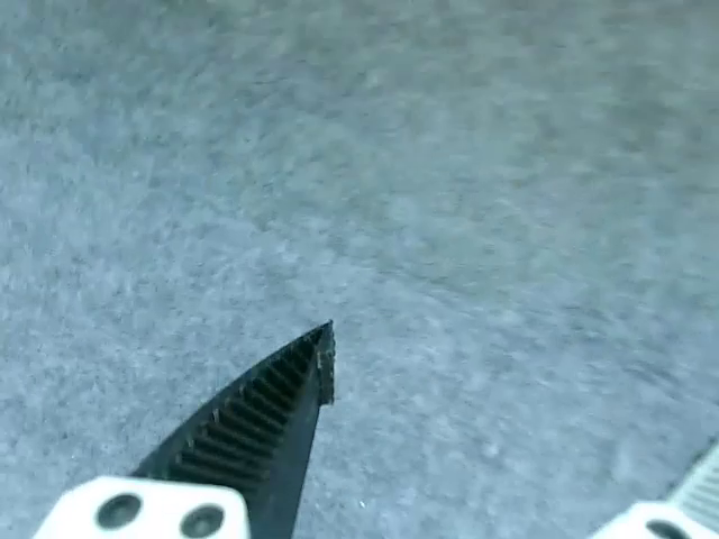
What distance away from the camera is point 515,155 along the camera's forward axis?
0.22 metres

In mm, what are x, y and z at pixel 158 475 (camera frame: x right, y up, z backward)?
(-32, -33, -81)

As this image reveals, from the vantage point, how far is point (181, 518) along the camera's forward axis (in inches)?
2.78

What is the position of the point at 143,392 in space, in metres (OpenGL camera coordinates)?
(-0.102, -0.058, -0.240)

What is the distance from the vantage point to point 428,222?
0.738 feet

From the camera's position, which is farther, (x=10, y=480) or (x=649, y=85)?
(x=10, y=480)

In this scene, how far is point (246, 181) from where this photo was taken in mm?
234

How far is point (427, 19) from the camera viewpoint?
225 millimetres

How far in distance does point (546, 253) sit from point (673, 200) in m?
0.06

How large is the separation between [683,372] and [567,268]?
0.06m

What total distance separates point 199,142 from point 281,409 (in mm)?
170

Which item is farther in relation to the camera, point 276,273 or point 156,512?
point 276,273

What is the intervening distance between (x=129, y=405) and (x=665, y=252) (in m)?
0.25

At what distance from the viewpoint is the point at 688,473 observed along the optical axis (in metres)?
0.21

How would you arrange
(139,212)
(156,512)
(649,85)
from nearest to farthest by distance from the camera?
(156,512)
(649,85)
(139,212)

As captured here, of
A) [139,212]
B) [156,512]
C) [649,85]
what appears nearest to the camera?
[156,512]

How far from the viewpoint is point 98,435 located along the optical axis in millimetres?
242

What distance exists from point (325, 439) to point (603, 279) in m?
0.14

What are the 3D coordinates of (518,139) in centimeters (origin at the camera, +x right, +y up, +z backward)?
(6.9, 5.6, -22.1)

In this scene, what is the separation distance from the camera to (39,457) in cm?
24.5

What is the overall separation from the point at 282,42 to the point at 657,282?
19.5 cm

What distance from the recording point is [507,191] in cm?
22.1

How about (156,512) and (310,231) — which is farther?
(310,231)
